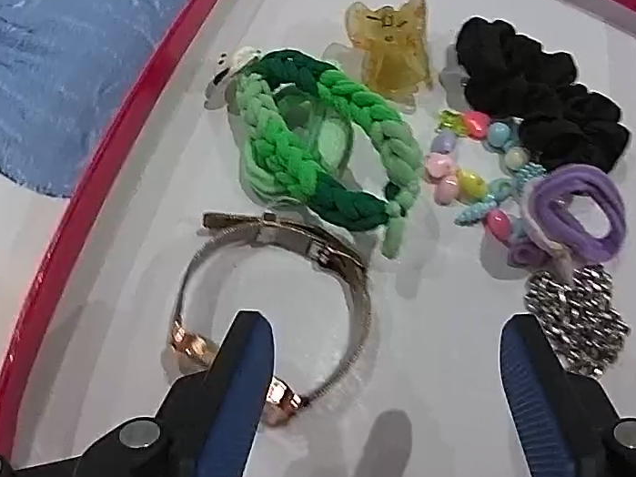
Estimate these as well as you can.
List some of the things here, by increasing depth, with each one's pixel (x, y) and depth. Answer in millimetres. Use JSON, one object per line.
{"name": "green braided bracelet", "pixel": [277, 164], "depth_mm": 176}
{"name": "purple hair tie", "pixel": [547, 205], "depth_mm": 182}
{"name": "silver metal chain", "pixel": [578, 318], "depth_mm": 188}
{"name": "colorful bead bracelet", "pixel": [483, 198], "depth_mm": 206}
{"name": "black scrunchie", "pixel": [510, 74], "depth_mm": 219}

